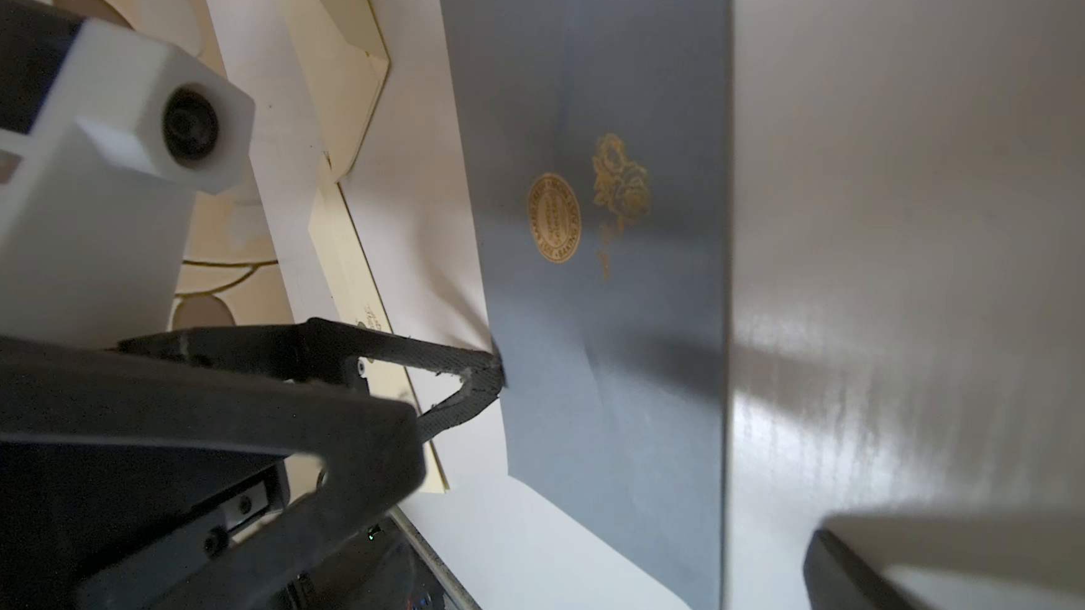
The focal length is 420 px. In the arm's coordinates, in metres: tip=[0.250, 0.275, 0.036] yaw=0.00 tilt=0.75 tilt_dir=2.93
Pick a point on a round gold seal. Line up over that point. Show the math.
Round gold seal: pixel (554, 216)
Spot straight below the gripper: (688, 481)
Offset right in the image ≈ -0.054 m
Offset up in the image ≈ 0.066 m
Image right, in the arm's axes = (cos(yaw), sin(yaw)) = (cos(0.00), sin(0.00)) = (1.000, 0.000)
Image up, in the arm's axes = (-sin(yaw), cos(yaw)) = (0.000, 1.000)
Move = offset right × image right + offset up × image up = -0.054 × (1.000, 0.000) + 0.066 × (0.000, 1.000) = (-0.054, 0.066) m
New position = tip + move = (0.250, 0.275) + (-0.054, 0.066) = (0.196, 0.341) m
Distance to move = √((-0.054)² + 0.066²) = 0.085 m
Lined up before the move (within 0.02 m)? 0.085 ≥ 0.02, so no
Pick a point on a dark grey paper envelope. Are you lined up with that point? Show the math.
Dark grey paper envelope: pixel (588, 45)
Spot straight below the gripper: (688, 481)
Offset right in the image ≈ -0.037 m
Offset up in the image ≈ 0.108 m
Image right, in the arm's axes = (cos(yaw), sin(yaw)) = (cos(0.00), sin(0.00)) = (1.000, 0.000)
Image up, in the arm's axes = (-sin(yaw), cos(yaw)) = (0.000, 1.000)
Move = offset right × image right + offset up × image up = -0.037 × (1.000, 0.000) + 0.108 × (0.000, 1.000) = (-0.037, 0.108) m
New position = tip + move = (0.250, 0.275) + (-0.037, 0.108) = (0.213, 0.383) m
Distance to move = √((-0.037)² + 0.108²) = 0.114 m
Lined up (within 0.02 m)? 0.114 ≥ 0.02, so no
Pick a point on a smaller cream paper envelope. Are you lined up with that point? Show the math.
Smaller cream paper envelope: pixel (330, 227)
Spot straight below the gripper: (688, 481)
Offset right in the image ≈ -0.309 m
Offset up in the image ≈ 0.043 m
Image right, in the arm's axes = (cos(yaw), sin(yaw)) = (cos(0.00), sin(0.00)) = (1.000, 0.000)
Image up, in the arm's axes = (-sin(yaw), cos(yaw)) = (0.000, 1.000)
Move = offset right × image right + offset up × image up = -0.309 × (1.000, 0.000) + 0.043 × (0.000, 1.000) = (-0.309, 0.043) m
New position = tip + move = (0.250, 0.275) + (-0.309, 0.043) = (-0.059, 0.318) m
Distance to move = √((-0.309)² + 0.043²) = 0.312 m
Lined up (within 0.02 m)? 0.312 ≥ 0.02, so no
